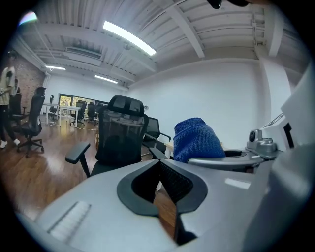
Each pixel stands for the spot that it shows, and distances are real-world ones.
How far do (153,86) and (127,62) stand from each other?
1.610 meters

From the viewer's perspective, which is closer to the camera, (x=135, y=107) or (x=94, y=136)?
(x=135, y=107)

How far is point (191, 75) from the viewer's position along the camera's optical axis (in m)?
1.638

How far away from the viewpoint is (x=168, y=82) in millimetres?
2156

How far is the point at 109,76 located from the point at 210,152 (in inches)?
213.10

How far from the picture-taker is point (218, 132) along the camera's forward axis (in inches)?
47.79

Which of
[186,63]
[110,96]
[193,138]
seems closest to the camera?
[193,138]

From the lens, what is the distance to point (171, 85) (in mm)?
2088

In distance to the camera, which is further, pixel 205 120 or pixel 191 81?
pixel 191 81

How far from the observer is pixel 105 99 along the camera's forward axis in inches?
158.15

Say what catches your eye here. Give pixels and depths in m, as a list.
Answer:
- chair (121, 139): 0.695 m

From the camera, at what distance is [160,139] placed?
7.090 ft

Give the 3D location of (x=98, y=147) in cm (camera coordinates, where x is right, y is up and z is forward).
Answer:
(-55.3, -22.2, 57.3)

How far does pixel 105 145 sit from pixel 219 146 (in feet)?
2.650

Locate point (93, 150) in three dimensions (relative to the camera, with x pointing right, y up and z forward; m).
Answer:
(-1.450, -0.611, 1.309)

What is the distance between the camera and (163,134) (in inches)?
71.31

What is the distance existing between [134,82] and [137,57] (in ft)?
6.607

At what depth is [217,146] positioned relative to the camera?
0.093 metres
